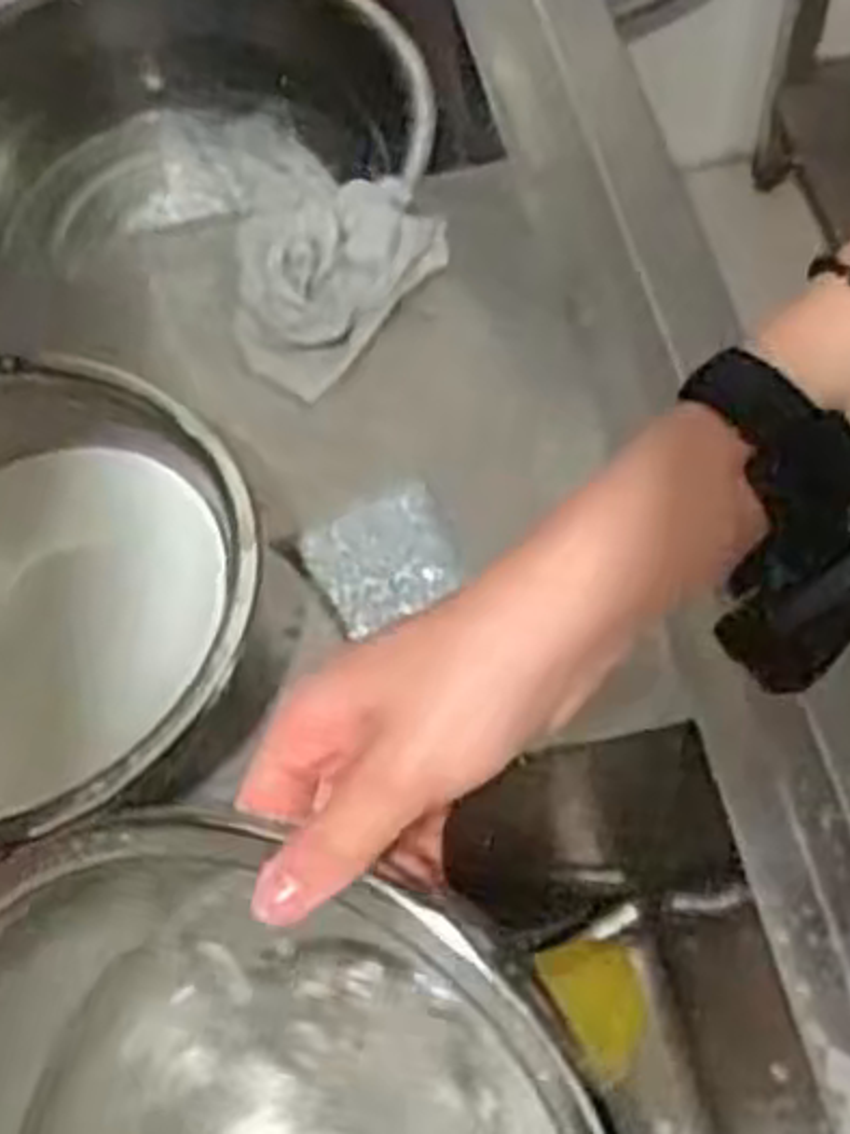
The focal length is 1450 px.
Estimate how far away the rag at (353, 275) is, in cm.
87.7
